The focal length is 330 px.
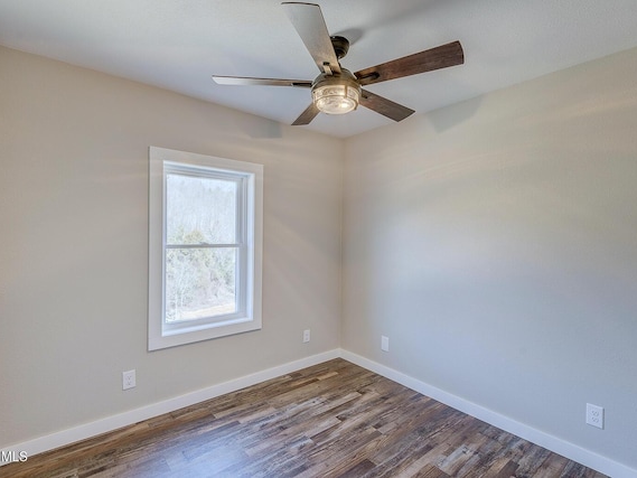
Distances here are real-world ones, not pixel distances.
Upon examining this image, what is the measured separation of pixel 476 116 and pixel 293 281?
7.07 ft

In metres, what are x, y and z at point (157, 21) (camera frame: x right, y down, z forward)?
(-0.83, -1.12, 1.73)

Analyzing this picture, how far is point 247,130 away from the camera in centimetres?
297

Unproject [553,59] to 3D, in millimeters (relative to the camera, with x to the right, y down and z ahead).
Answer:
(1440, -1095, 1988)

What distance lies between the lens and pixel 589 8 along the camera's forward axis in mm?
1540

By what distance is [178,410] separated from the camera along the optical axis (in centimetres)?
259

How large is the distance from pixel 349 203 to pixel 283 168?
840mm

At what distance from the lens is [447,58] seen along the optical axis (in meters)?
1.41

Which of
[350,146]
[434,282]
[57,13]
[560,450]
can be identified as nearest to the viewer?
[57,13]

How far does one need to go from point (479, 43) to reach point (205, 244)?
241 centimetres

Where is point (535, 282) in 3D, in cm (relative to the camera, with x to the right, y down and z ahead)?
(148, 30, 221)

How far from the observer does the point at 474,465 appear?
1987mm

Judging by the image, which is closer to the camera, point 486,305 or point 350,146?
point 486,305

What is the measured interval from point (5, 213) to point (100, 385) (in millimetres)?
1233

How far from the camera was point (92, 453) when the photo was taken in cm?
208

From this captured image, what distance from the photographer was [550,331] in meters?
2.14

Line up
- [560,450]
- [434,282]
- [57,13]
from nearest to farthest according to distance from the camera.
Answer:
1. [57,13]
2. [560,450]
3. [434,282]

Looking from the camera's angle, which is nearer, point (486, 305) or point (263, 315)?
point (486, 305)

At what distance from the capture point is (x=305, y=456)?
208 centimetres

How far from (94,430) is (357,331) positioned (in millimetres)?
2326

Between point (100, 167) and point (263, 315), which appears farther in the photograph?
point (263, 315)

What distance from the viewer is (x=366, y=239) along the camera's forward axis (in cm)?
343

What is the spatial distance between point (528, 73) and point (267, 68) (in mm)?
1731
